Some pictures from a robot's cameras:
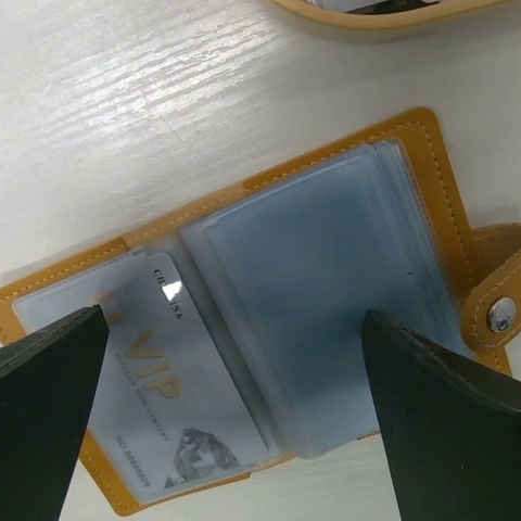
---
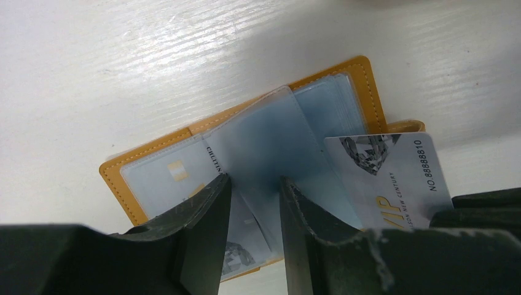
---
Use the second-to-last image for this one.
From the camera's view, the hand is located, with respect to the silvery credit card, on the right.
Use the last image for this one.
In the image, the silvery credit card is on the right.
